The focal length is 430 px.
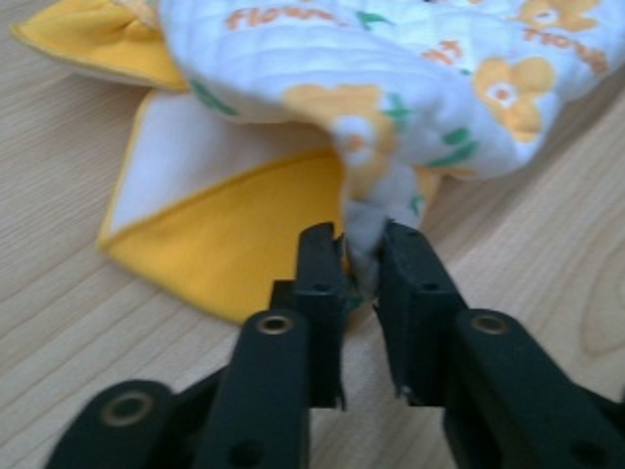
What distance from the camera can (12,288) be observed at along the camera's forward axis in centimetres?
13.2

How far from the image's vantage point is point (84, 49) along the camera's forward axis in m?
0.139

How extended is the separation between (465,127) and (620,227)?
0.256 feet

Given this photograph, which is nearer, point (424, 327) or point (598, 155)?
point (424, 327)

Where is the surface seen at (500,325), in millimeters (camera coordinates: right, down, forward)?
(31, 15, 69)

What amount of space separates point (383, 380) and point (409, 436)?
15 mm

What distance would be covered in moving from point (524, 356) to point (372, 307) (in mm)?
47

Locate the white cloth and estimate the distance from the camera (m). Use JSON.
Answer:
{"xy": [368, 227], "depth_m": 0.094}

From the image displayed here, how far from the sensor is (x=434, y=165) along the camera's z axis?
10.0 centimetres

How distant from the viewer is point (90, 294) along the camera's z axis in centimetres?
13.0

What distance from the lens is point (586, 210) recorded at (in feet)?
0.452

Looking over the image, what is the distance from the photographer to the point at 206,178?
0.120 metres

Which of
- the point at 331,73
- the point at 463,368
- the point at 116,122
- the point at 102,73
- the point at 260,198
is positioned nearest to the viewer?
the point at 463,368

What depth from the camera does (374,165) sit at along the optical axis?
86mm

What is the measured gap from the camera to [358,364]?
117 millimetres

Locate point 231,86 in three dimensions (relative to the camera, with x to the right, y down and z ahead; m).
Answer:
(-0.018, -0.032, 0.093)

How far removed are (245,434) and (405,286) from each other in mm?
39
